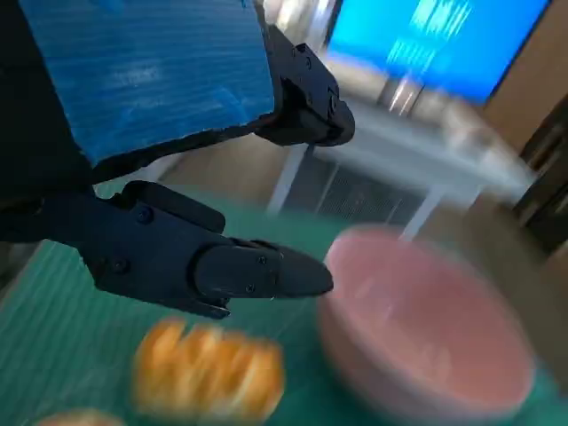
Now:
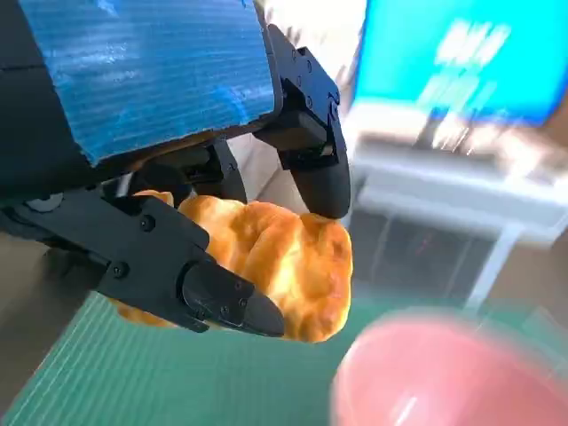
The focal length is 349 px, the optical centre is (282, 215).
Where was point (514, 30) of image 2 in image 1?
out of view
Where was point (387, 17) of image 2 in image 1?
out of view
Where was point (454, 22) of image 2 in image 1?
out of view
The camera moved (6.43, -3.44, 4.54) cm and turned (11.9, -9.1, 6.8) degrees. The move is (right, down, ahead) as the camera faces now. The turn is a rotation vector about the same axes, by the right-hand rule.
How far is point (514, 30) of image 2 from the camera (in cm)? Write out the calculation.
In image 1: out of view, so can't triangulate
Depth: about 91.8 cm
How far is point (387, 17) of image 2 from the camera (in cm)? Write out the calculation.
In image 1: out of view, so can't triangulate
Depth: about 92.4 cm
